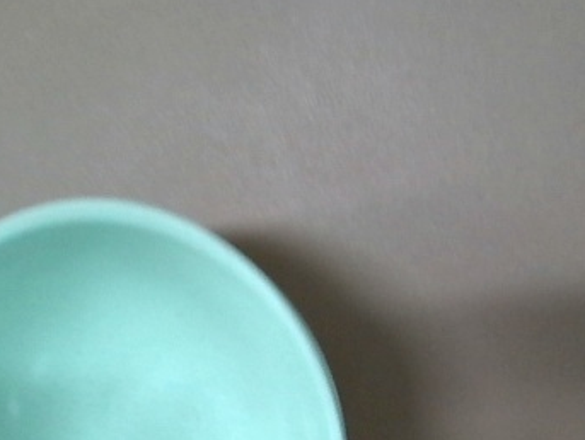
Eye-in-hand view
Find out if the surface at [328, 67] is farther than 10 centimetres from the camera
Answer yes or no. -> yes
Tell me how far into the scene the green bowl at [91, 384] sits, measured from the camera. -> 20.9 centimetres
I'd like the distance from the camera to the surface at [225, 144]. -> 21.5 centimetres
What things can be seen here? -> A mint-green bowl and a plain greyish-brown surface with shadows on it.
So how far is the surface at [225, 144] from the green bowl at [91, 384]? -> 8.7 centimetres
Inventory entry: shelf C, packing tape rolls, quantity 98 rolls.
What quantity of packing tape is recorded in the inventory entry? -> The entry records 98 rolls of packing tape.
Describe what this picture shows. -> A mint-green bowl, partly cut off by the edge of the photo, sits on a plain greyish-brown surface and casts a dark shadow to its right.
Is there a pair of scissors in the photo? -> No, there are no scissors in the photo.
